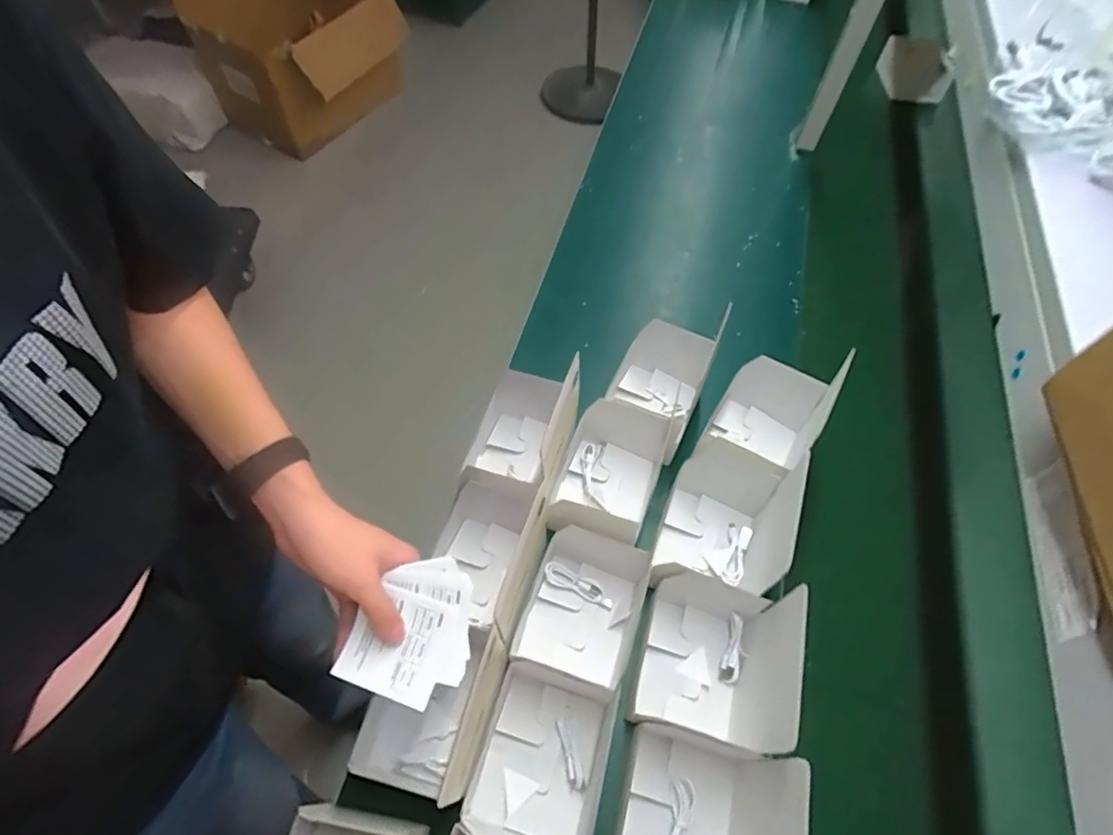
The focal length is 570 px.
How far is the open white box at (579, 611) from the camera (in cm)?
65.1
